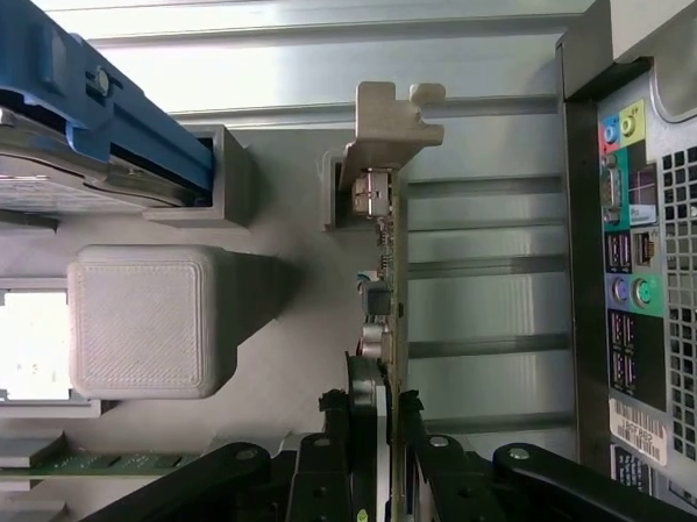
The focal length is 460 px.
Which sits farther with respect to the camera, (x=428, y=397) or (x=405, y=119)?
(x=428, y=397)

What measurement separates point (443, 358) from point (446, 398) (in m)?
0.02

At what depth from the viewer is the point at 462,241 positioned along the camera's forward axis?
0.747 ft

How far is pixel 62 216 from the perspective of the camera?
0.22 meters

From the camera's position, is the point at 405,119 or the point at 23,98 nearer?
the point at 23,98

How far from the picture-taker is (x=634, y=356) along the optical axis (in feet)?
0.63

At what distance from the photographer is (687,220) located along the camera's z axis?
15.9cm

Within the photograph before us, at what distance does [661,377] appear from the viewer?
0.576ft

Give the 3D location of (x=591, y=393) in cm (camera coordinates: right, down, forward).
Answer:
(11.3, 6.2, 21.0)

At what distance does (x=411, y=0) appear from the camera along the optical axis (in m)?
0.23

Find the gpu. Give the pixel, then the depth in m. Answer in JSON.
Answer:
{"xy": [392, 276], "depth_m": 0.147}

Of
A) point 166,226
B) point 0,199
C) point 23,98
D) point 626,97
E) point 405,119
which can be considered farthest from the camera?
point 166,226

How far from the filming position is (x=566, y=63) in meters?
0.21

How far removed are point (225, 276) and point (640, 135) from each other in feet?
0.58

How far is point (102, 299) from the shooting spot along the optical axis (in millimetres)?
82

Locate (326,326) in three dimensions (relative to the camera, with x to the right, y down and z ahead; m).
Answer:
(-0.011, 0.032, 0.223)

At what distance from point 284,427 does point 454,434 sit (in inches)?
3.34

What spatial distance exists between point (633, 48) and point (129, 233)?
22.4 centimetres
